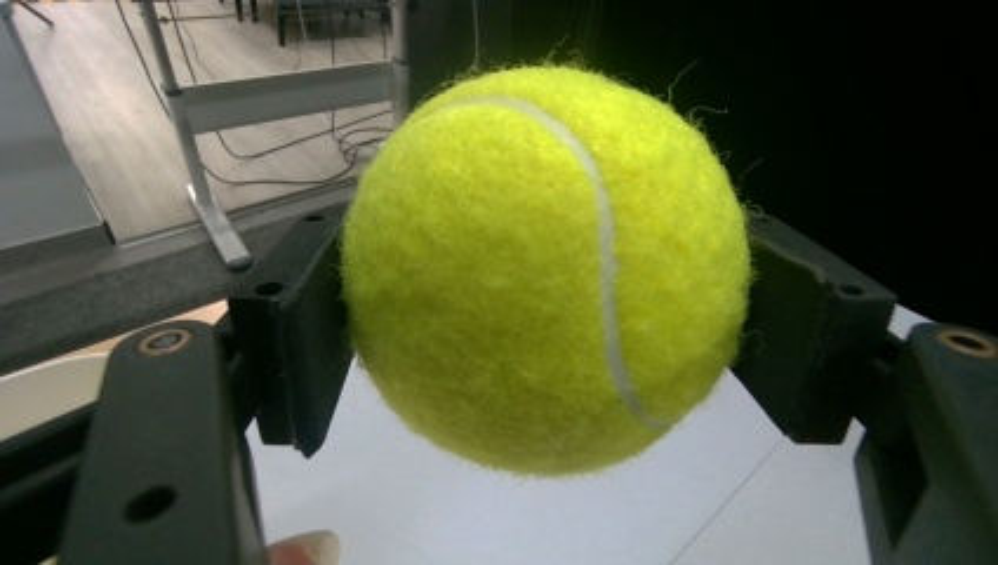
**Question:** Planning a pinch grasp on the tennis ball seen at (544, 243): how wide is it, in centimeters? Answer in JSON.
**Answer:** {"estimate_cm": 7.1}

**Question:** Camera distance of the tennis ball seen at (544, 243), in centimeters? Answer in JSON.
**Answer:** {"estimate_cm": 7.2}

